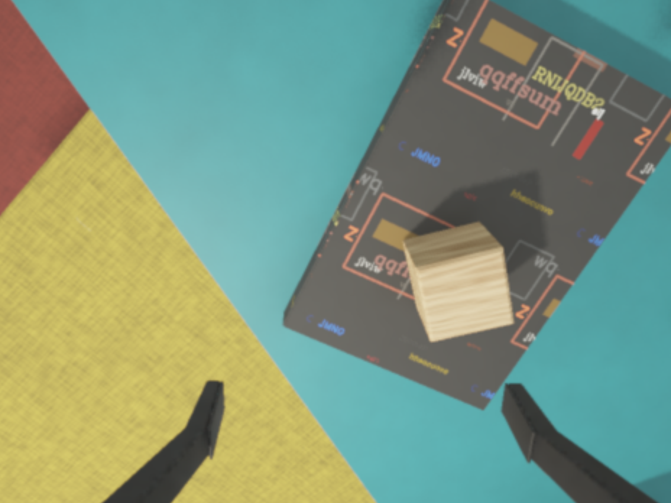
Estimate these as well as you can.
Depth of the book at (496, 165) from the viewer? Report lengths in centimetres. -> 28.1cm
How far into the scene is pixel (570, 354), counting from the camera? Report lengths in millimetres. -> 343mm
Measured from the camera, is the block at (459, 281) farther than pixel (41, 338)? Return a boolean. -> False
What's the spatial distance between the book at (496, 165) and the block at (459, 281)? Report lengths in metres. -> 0.065m
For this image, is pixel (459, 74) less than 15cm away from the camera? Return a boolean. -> False
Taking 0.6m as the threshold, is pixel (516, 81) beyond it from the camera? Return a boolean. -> False
